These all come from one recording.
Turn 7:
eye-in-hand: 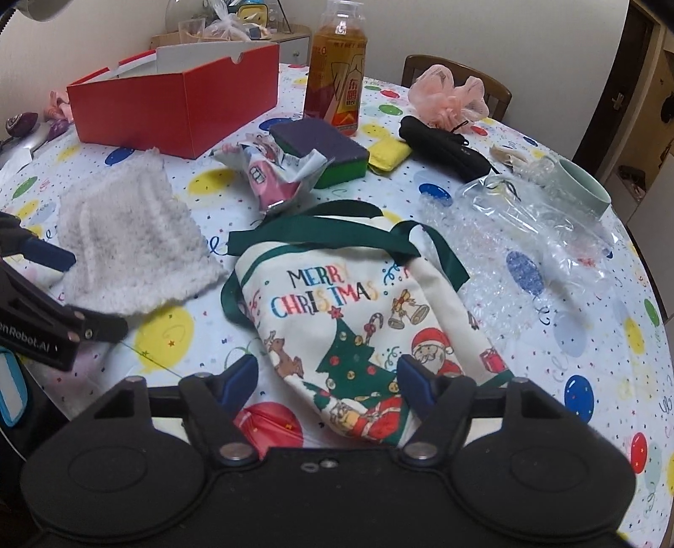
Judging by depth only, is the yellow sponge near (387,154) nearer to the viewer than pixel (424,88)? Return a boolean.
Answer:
True
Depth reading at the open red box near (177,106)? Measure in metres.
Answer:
0.258 meters.
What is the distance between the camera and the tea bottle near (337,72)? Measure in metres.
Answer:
0.295 meters.
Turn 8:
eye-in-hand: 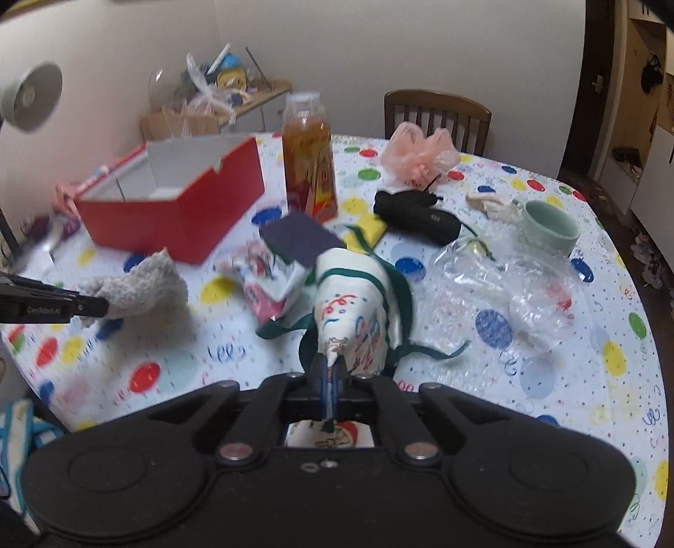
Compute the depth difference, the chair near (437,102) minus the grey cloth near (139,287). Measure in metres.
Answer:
0.815 meters.
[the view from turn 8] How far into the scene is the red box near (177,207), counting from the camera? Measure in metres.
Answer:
0.325 meters.
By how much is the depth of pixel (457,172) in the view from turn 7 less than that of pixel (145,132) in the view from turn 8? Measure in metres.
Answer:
0.515 meters.
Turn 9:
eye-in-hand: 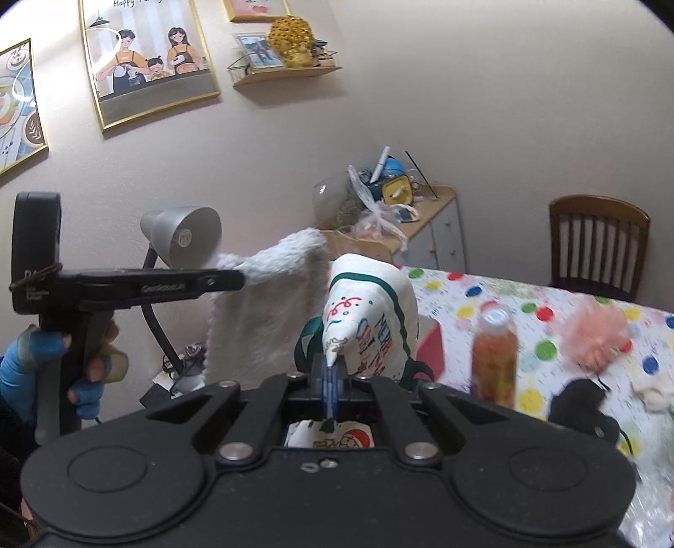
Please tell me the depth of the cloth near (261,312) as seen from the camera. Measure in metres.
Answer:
0.281 meters.
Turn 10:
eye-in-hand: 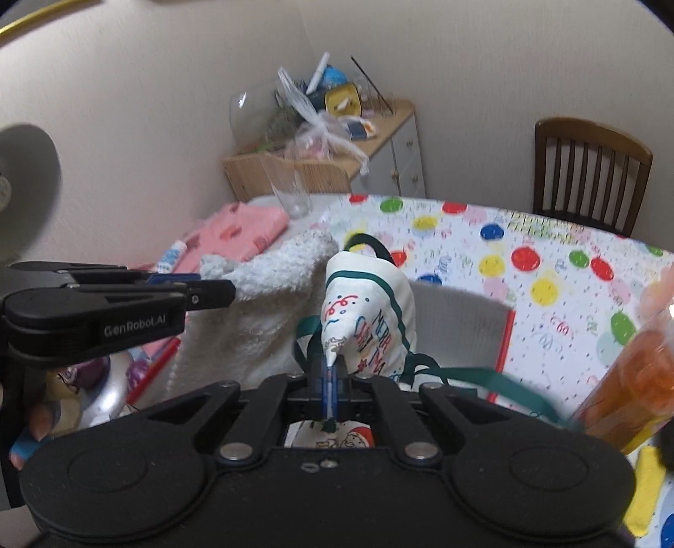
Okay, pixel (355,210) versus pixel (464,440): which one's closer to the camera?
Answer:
Pixel (464,440).
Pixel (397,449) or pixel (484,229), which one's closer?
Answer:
Pixel (397,449).
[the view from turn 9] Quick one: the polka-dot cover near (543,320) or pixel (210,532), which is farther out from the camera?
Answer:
The polka-dot cover near (543,320).
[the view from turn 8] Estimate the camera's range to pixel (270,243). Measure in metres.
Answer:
0.370 meters.
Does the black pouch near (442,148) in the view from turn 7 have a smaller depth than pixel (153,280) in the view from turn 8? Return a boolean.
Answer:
False
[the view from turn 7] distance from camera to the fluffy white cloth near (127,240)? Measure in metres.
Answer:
0.216 meters.
